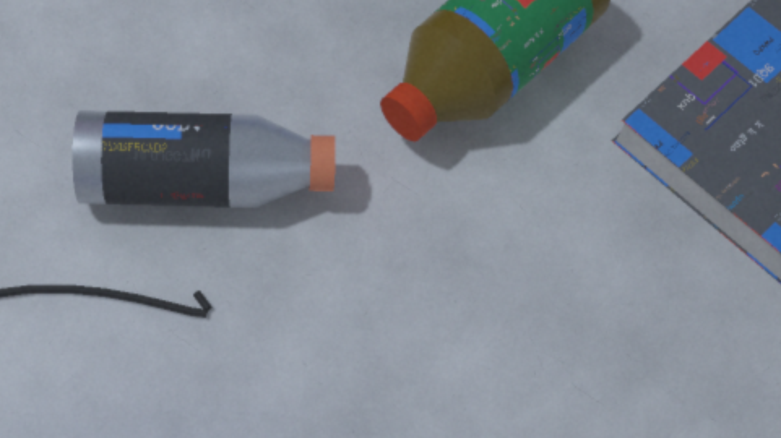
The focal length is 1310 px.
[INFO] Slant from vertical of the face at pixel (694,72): 90 degrees
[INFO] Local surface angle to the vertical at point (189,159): 62 degrees
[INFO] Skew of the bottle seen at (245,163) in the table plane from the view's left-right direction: 0 degrees
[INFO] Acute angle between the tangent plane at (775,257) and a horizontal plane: 89 degrees
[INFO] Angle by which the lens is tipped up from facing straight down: 26 degrees
